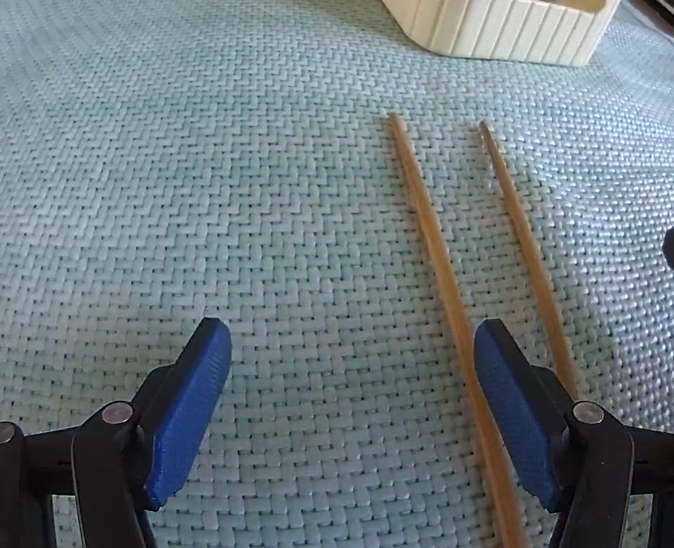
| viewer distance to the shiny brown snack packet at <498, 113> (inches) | not in this picture |
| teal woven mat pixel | <143, 142> |
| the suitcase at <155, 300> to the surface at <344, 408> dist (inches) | suitcase not visible |
